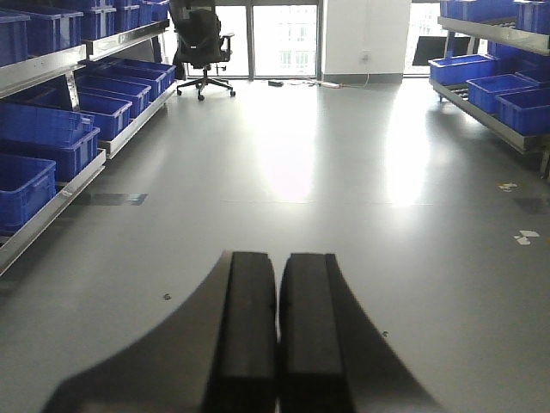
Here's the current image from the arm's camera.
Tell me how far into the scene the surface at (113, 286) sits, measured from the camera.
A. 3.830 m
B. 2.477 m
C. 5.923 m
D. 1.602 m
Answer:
D
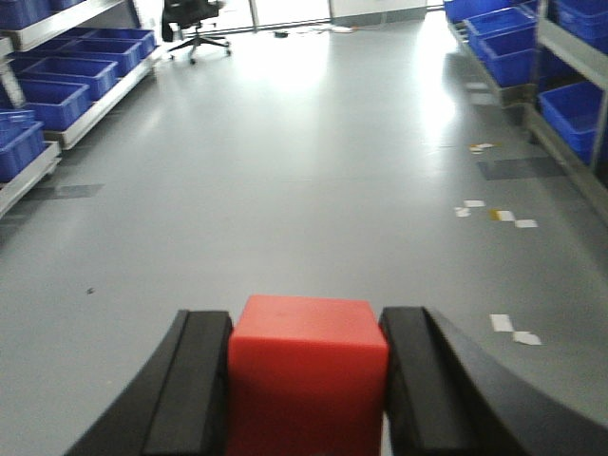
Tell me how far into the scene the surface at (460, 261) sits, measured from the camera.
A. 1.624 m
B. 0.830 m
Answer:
A
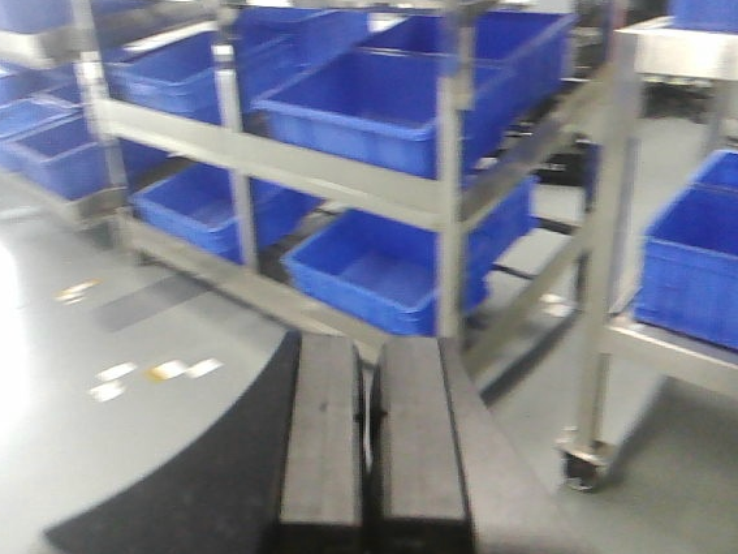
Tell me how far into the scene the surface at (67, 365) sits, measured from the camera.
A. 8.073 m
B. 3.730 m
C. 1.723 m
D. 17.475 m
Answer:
C
